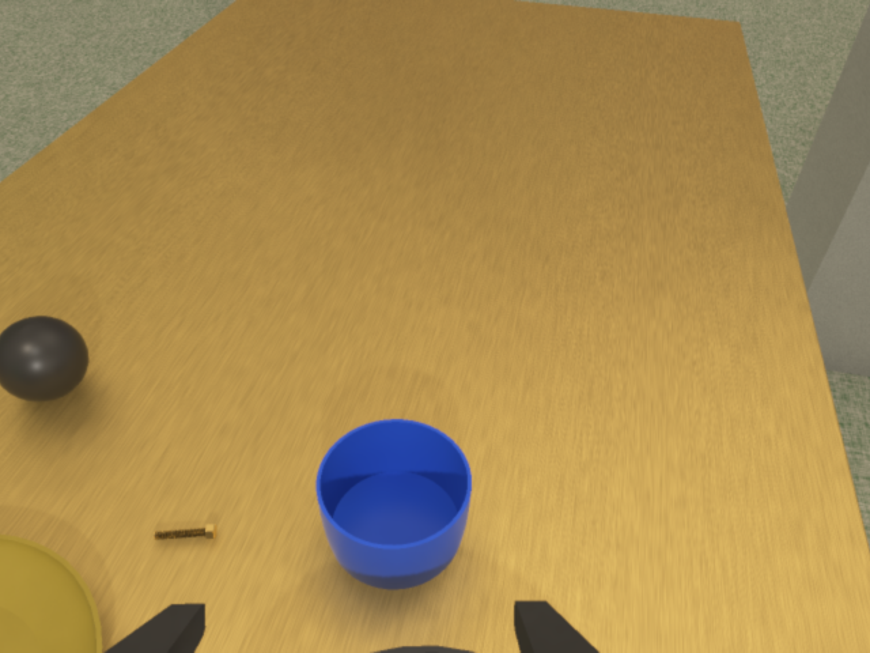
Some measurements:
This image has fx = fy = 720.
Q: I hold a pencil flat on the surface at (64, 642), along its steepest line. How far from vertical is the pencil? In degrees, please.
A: 70 deg
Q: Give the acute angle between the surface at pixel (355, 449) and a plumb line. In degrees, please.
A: 2 deg
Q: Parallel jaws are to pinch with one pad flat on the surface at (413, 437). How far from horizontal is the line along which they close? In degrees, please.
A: 1 deg
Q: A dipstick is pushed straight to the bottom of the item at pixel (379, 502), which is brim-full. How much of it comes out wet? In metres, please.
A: 0.044 meters
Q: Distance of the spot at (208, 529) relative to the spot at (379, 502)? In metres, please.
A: 0.098 meters
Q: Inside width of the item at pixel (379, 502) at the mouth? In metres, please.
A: 0.079 meters
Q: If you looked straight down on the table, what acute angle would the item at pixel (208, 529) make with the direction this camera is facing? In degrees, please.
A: 83 deg
